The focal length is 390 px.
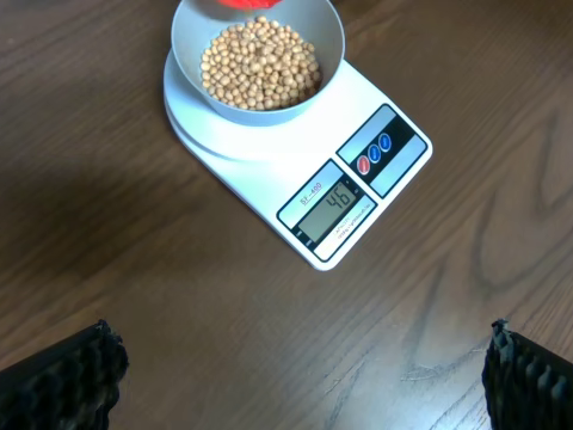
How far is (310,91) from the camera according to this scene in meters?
0.302

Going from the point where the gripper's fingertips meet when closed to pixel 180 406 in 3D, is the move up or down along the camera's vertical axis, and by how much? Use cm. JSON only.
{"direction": "down", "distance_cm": 10.7}

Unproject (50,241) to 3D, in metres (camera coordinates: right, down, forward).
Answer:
(-0.184, 0.021, 0.311)

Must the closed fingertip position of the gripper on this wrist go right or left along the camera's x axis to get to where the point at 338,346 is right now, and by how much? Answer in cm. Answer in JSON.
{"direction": "right", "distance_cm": 3.7}

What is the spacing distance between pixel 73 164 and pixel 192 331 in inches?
6.67

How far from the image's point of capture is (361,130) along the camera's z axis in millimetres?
328

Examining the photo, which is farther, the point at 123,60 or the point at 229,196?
the point at 123,60

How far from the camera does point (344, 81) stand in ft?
1.104

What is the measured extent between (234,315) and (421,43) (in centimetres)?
31.7

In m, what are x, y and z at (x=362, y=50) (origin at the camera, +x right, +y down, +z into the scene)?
(0.074, -0.160, 0.375)

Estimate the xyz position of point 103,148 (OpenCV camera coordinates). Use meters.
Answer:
(-0.153, -0.056, 0.333)

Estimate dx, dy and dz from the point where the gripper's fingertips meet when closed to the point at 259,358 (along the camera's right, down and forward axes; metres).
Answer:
(-0.024, 0.077, 0.204)

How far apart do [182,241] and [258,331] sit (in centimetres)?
9.4

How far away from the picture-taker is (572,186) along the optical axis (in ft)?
1.163

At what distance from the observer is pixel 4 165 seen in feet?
1.062

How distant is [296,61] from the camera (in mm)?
306

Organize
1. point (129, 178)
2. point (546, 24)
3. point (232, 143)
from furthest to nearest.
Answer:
point (546, 24)
point (129, 178)
point (232, 143)

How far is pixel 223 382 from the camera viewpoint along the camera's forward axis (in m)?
0.294

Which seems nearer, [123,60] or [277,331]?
[277,331]

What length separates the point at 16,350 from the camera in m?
0.291

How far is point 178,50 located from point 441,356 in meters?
0.305

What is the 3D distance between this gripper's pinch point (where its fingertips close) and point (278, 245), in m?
0.227

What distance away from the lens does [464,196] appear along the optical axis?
1.129 ft

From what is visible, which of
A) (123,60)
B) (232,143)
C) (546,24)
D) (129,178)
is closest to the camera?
(232,143)

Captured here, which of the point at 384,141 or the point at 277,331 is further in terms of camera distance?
the point at 384,141

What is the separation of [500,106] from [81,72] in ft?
1.288

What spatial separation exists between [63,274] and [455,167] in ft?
1.123
